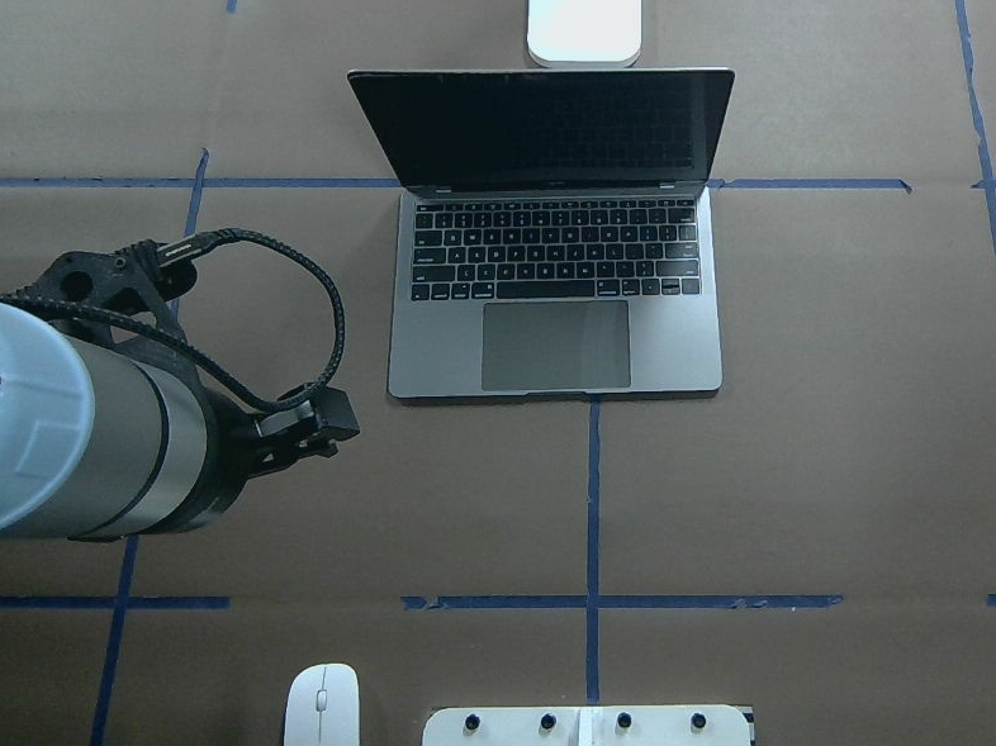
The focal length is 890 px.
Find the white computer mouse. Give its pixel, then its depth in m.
(323, 699), 0.707 m
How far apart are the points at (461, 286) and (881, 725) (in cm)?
52.8
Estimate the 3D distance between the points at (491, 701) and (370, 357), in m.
0.319
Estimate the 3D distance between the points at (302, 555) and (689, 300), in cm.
41.3
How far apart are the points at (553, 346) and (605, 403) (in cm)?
7.2
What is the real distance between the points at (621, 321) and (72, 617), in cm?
53.0
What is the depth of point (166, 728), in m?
0.716
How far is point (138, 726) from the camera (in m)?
0.715
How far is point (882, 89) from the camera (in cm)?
94.0
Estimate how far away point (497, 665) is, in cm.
73.7
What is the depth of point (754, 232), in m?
0.884
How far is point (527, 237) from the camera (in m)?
0.863
